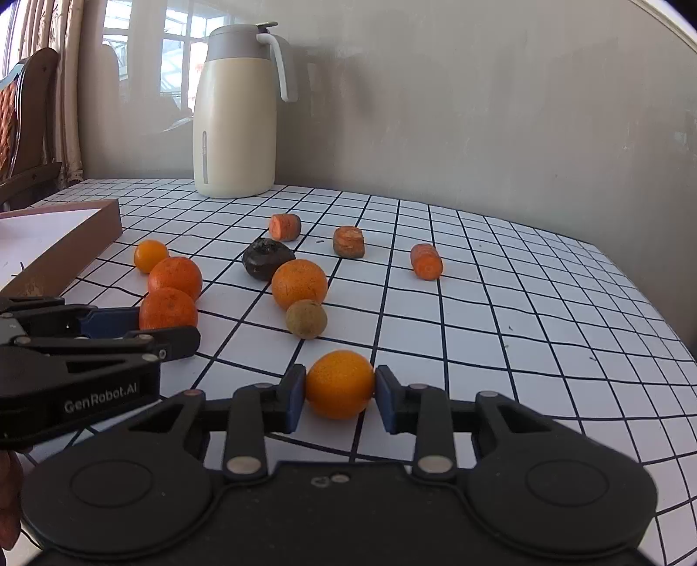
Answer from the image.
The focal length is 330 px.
Length of the straight line joining the dark squat fruit at 265,254 and the small greenish-brown fruit at 306,317? Answer in centimeters. A rough figure will do. Tell me briefly. -> Roughly 9 cm in a straight line.
Say the depth of the dark squat fruit at 265,254. Answer in centimeters. A rough figure will do. Tell me briefly. -> 26 cm, roughly.
How far off is the small greenish-brown fruit at 306,317 from whoever took this picture? Answer in centimeters. A rough figure will do. Answer in a sentence. -> It's roughly 20 cm from the lens.
